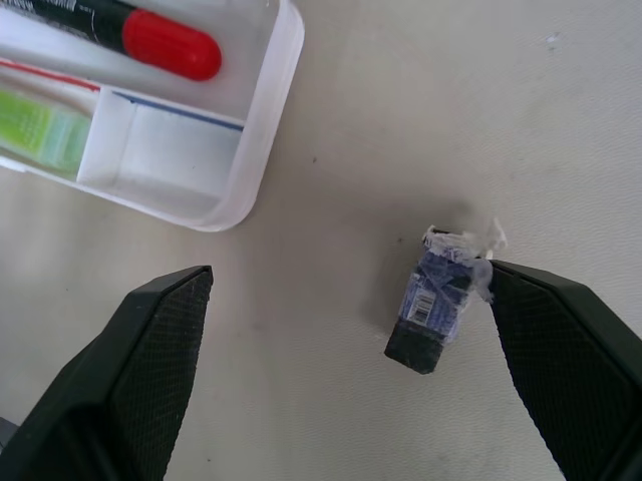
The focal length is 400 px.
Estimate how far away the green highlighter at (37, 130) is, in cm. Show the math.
Real span ≈ 2.4 cm
Edges: (28, 159), (48, 100)
Span in the image = √((48 - 28)² + (159 - 100)²) = 62 px
Distance = focal length · real span / span in the image = 400 · 2.4 / 62 = 15.5 cm
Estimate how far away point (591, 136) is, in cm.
10.9
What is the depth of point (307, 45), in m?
0.133
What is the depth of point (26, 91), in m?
0.158
